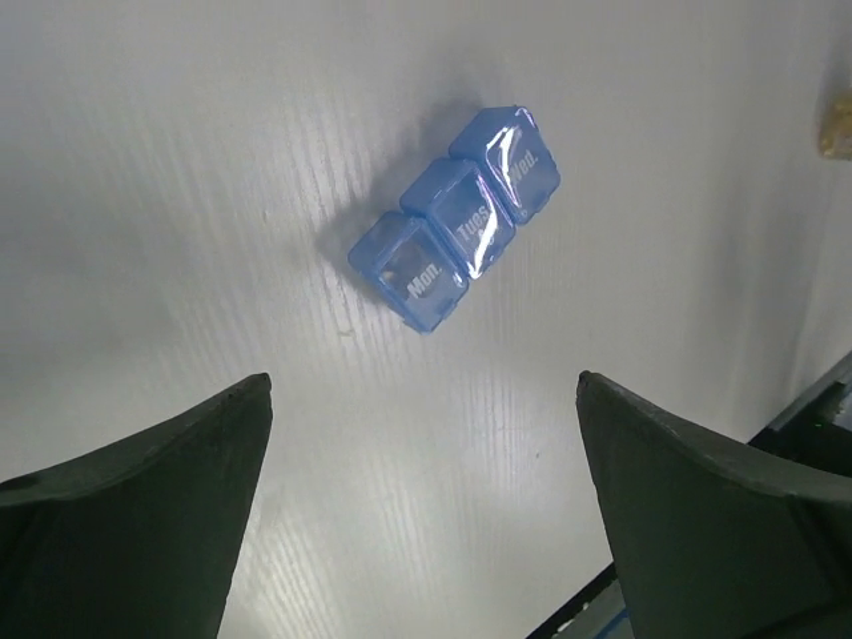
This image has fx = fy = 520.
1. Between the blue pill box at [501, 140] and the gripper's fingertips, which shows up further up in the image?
the blue pill box at [501, 140]
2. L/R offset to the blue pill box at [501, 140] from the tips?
1.1 inches right
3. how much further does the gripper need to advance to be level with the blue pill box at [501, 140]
3.4 inches
